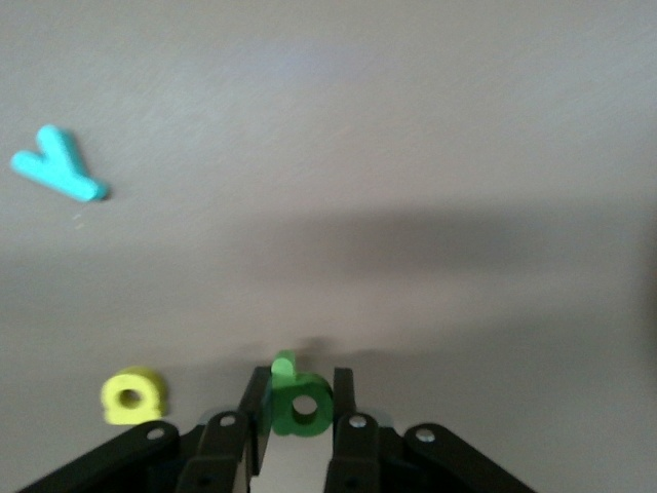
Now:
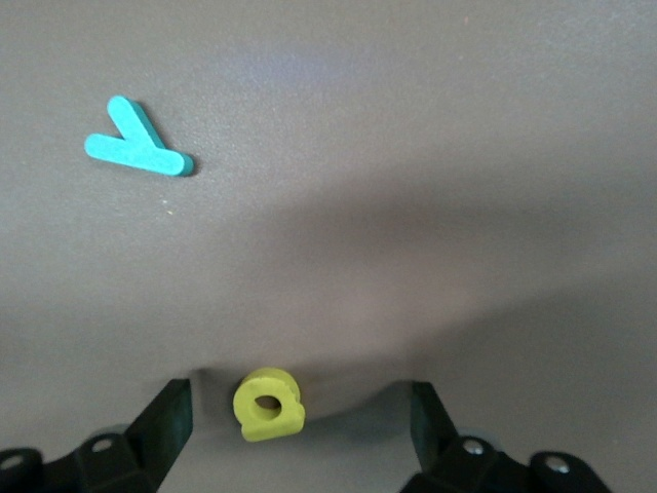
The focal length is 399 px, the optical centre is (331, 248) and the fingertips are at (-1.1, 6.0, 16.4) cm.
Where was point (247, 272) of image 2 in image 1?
[138, 285]
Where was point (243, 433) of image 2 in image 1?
[105, 417]
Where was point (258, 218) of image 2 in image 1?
[157, 242]
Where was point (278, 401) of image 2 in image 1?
[140, 396]
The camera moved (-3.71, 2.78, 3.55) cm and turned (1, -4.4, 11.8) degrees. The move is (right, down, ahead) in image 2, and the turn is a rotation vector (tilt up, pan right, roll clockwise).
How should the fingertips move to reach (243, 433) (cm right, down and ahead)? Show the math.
Same point in image 1: (105, 417)
Lens distortion: small
Corrected for the turn = (105, 417) rotated by (-1, 4.4, -11.8) degrees = (180, 458)
Shift in x = 180 - 243 = -63 px
Pixels from centre = 180 - 331 = -151 px
Depth = (focal length · move right - pixels from centre · move ahead) / shift = (399 · (-3.71) - (-151) · 3.55) / (-63) = (-1480.29 - (-536.05)) / (-63) = -944.24 / (-63) = 15.0 cm
Right of the camera = (x - centre x) · depth / focal length = (243 - 331) · 15.0 / 399 = -3.3 cm
Down from the camera = (y - centre y) · depth / focal length = (433 - 248) · 15.0 / 399 = 7.0 cm
Offset = (right, down, depth) - fingertips = (-3.3, 7.0, 15.0) - (-1.1, 6.0, 16.4) = (-2.2, 1.0, -1.4) cm
If I closed now, would that point be between the fingertips? maybe
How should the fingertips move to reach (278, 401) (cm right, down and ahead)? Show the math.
Same point in image 1: (140, 396)
Lens distortion: small
Corrected for the turn = (140, 396) rotated by (-1, 4.4, -11.8) degrees = (209, 432)
Shift in x = 209 - 278 = -69 px
Pixels from centre = 209 - 331 = -122 px
Depth = (focal length · move right - pixels from centre · move ahead) / shift = (399 · (-3.71) - (-122) · 3.55) / (-69) = (-1480.29 - (-433.1)) / (-69) = -1047.19 / (-69) = 15.2 cm
Right of the camera = (x - centre x) · depth / focal length = (278 - 331) · 15.2 / 399 = -2.0 cm
Down from the camera = (y - centre y) · depth / focal length = (401 - 248) · 15.2 / 399 = 5.8 cm
Offset = (right, down, depth) - fingertips = (-2.0, 5.8, 15.2) - (-1.1, 6.0, 16.4) = (-0.9, -0.2, -1.2) cm
If I closed now, would that point be between the fingertips? yes
